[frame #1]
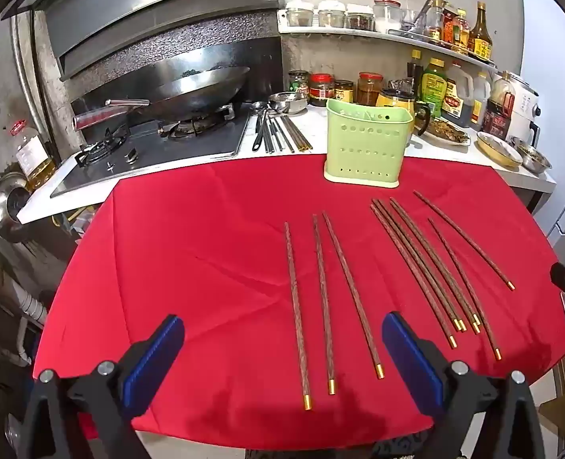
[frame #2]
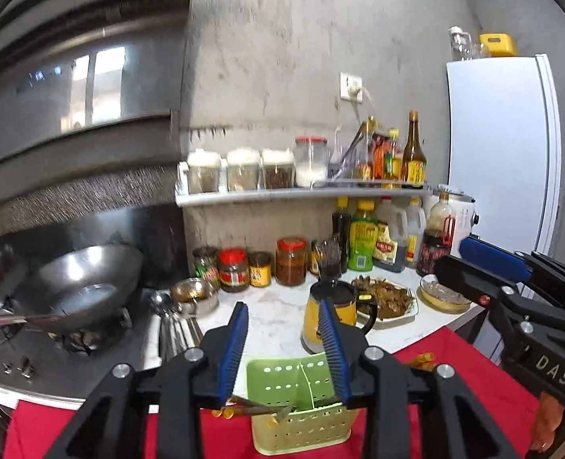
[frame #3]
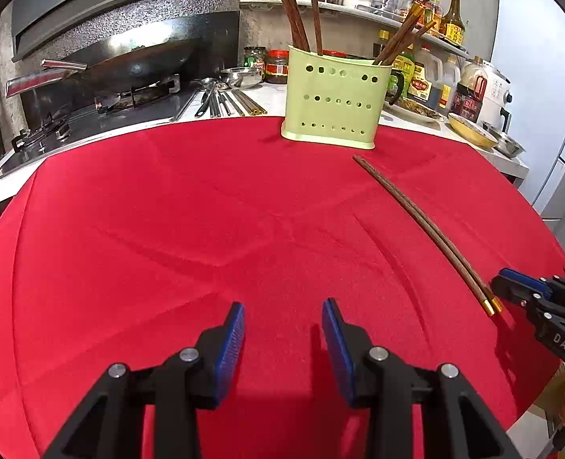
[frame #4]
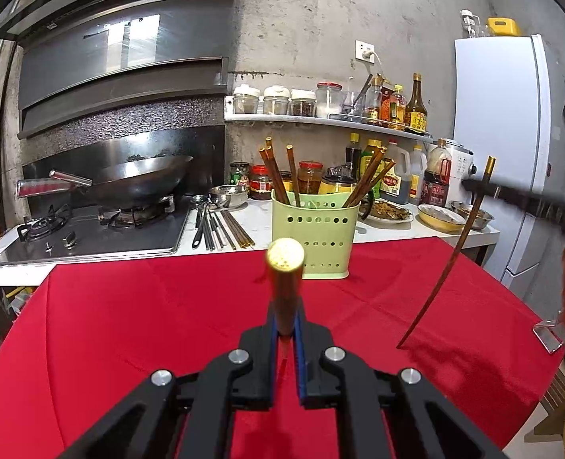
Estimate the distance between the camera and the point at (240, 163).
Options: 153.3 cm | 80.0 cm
80.0 cm
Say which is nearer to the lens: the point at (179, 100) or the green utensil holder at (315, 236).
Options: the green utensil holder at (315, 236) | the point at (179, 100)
the green utensil holder at (315, 236)
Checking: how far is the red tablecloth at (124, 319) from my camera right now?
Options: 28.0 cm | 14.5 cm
28.0 cm
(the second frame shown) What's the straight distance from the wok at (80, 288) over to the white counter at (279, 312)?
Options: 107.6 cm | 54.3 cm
54.3 cm
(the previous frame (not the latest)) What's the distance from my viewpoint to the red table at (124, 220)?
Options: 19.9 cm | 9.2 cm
19.9 cm
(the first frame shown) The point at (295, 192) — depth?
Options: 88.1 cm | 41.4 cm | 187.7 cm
41.4 cm
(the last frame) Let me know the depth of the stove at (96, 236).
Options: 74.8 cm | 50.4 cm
50.4 cm
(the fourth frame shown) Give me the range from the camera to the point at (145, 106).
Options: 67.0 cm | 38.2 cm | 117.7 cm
67.0 cm
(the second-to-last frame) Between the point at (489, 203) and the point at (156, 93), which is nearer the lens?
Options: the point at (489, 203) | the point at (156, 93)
the point at (489, 203)
